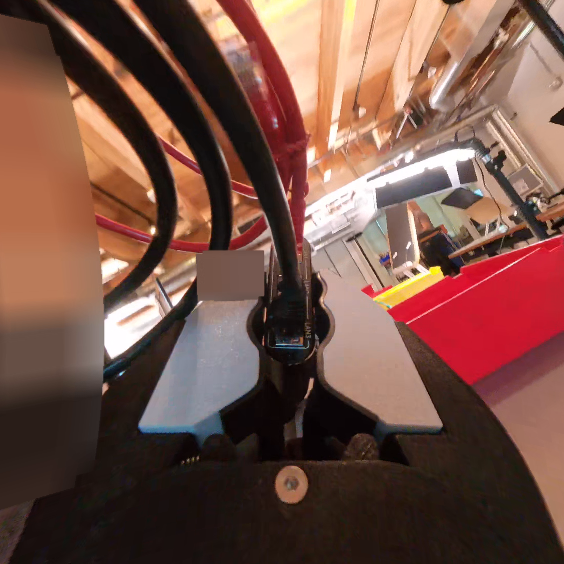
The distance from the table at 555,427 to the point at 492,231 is 127.6 inches.
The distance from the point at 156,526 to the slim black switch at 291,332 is 3.0 inches.
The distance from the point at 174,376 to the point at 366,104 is 220.5 inches.
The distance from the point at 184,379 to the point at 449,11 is 194.9 inches.
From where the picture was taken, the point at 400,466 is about 2.0 inches away.
